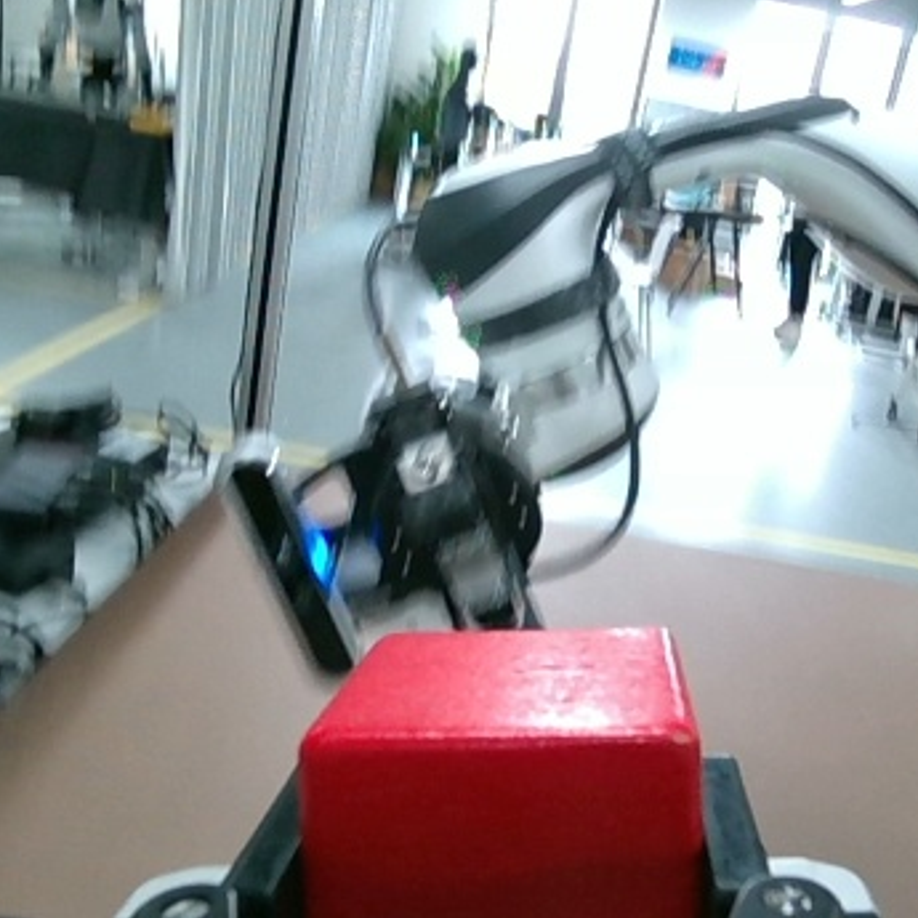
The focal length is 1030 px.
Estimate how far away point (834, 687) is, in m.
1.180
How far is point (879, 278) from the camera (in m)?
0.552
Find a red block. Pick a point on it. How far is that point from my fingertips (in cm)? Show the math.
Where the fingertips would meet: at (518, 811), depth ≈ 16.4 cm
Red block: at (501, 780), depth ≈ 13.0 cm
Ahead = object depth - fingertip depth = 13.0 - 16.4 = -3.4 cm
Right of the fingertips ≈ 0.0 cm
Down from the fingertips ≈ -1.7 cm
Straight-line distance = sqrt(ahead^2 + right^2 + down^2) = sqrt((-3.4)^2 + 0.0^2 + (-1.7)^2) = 3.8 cm
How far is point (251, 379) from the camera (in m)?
1.422
